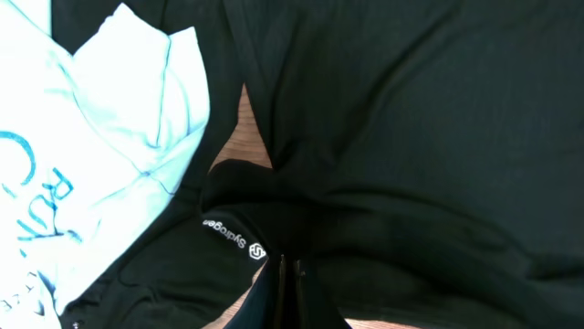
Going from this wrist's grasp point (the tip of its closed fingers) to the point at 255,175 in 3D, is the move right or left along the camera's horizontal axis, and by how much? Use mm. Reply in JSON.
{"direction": "left", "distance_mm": 40}

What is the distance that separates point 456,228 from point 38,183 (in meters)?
0.456

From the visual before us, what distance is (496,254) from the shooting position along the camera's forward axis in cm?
31.4

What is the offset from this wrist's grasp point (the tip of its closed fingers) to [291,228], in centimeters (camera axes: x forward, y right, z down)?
(22.1, -0.1, 3.3)

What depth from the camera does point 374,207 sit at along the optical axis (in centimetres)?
31.5

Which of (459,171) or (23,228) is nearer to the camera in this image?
(459,171)

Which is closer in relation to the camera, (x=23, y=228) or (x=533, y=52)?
(x=533, y=52)

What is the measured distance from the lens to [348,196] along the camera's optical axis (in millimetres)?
315

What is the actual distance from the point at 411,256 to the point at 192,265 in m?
0.243

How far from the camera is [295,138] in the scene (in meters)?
0.313

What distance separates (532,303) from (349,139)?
0.882 feet

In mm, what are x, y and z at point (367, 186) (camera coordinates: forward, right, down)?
(313, 78, 23)

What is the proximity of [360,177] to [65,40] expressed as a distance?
339 millimetres

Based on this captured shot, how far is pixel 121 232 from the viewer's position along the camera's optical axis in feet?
1.079

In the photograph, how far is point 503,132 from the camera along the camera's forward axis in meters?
0.297

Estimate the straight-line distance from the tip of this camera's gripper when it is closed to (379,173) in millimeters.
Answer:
235

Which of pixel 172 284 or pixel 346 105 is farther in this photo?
pixel 172 284

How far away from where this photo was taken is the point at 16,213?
1.083 ft

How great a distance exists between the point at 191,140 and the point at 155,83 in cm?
6.7

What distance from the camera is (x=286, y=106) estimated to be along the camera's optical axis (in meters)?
0.309

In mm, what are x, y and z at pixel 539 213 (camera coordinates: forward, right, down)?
(303, 255, 50)

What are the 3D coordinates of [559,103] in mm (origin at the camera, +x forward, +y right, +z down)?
(289, 263, -60)

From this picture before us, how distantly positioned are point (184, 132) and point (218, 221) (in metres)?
0.099

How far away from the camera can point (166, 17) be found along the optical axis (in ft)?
0.959

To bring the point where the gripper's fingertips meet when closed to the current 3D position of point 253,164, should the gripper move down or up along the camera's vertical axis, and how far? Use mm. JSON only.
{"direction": "up", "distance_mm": 35}
